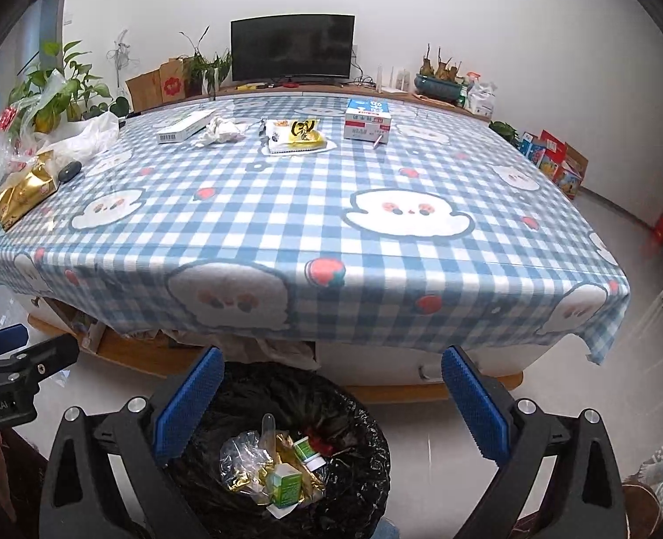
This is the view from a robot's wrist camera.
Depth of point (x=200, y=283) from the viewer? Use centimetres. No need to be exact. 18 centimetres
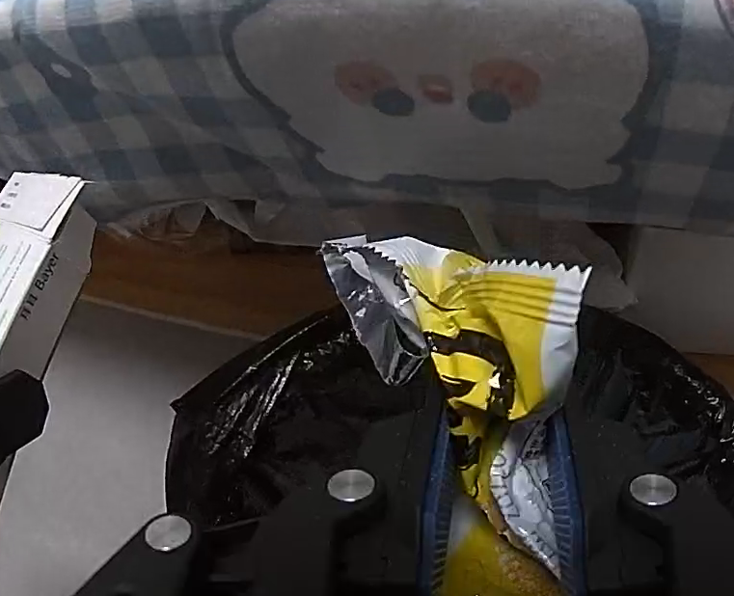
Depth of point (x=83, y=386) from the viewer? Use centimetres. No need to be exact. 66 centimetres
